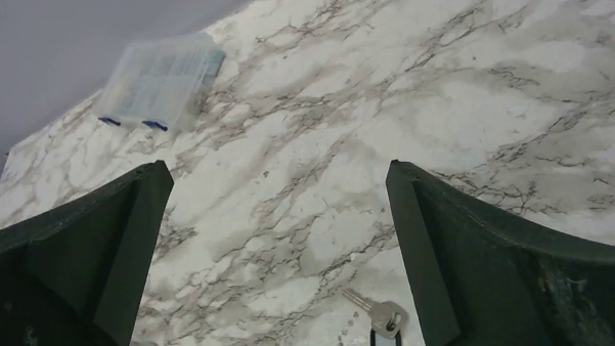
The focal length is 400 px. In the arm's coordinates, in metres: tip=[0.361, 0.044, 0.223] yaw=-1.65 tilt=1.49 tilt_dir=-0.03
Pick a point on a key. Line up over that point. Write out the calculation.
Key: at (388, 316)
Going straight down, the gripper lands at: (435, 281)
Gap right in the image ≈ -0.039 m
Gap up in the image ≈ -0.020 m
Image right, in the arm's axes = (cos(yaw), sin(yaw)) = (cos(-1.65), sin(-1.65)) = (-0.079, -0.997)
Image up, in the arm's axes = (-sin(yaw), cos(yaw)) = (0.997, -0.079)
Move = gap right × image right + gap up × image up = -0.039 × (-0.079, -0.997) + (-0.020) × (0.997, -0.079) = (-0.017, 0.040) m
Target = tip + move = (0.361, 0.044) + (-0.017, 0.040) = (0.344, 0.084) m
Length of the move = √((-0.017)² + 0.040²) = 0.043 m
Lined up already (within 0.02 m)? 0.043 ≥ 0.02, so no
